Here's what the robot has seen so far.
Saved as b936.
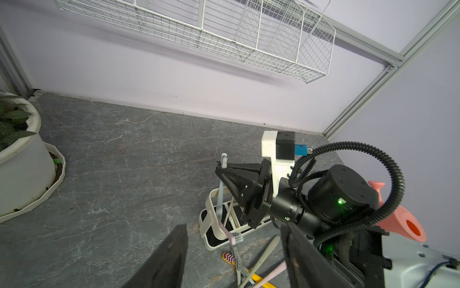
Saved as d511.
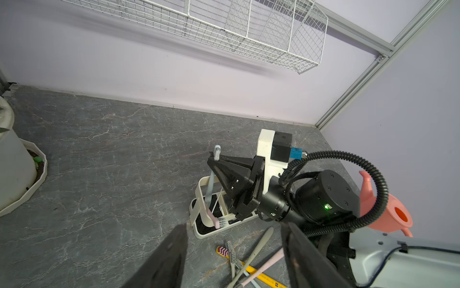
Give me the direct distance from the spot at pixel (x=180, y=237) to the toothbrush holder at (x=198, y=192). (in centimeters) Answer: ~23.1 cm
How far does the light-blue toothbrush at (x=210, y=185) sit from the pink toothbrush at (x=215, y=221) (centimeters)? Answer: ~5.9 cm
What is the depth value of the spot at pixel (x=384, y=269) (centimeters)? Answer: ~19.3 cm
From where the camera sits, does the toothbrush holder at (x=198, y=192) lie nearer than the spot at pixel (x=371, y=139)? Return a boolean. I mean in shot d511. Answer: True
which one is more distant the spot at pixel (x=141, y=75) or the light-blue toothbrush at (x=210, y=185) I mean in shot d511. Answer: The spot at pixel (x=141, y=75)
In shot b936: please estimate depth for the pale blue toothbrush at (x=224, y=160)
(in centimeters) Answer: ~29.1 cm
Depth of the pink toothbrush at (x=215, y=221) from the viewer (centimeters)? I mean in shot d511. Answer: ~27.7 cm
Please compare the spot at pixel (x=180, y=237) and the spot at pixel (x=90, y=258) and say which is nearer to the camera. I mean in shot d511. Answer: The spot at pixel (x=180, y=237)
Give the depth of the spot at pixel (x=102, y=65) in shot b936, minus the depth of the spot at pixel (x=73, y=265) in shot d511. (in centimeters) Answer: 19.8 cm
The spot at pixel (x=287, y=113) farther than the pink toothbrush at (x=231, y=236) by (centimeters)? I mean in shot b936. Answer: ~45.2 cm
